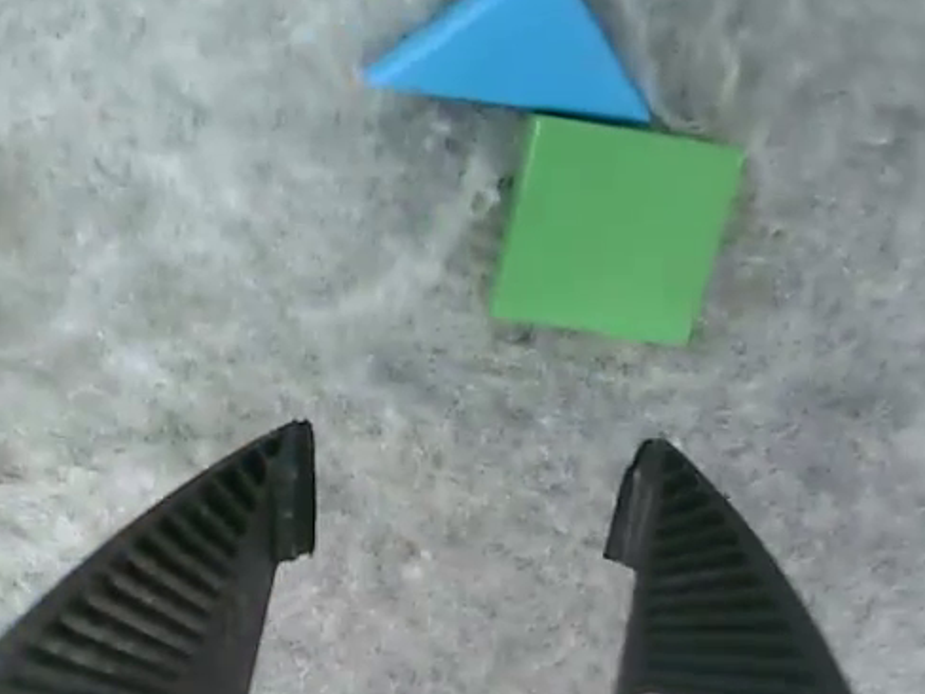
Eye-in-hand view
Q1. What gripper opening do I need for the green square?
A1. About 3.6 cm.

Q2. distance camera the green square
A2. Somewhere near 14.9 cm.

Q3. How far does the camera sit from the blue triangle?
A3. It's 14.0 cm away.

